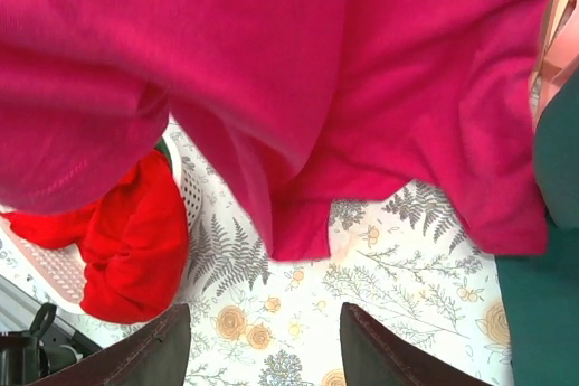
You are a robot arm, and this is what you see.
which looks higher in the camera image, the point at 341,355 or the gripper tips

the gripper tips

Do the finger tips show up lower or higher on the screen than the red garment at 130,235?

lower

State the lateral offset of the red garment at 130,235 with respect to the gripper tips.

14.9 cm to the left

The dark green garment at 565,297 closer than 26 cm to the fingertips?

no

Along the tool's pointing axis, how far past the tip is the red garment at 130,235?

24.0 cm

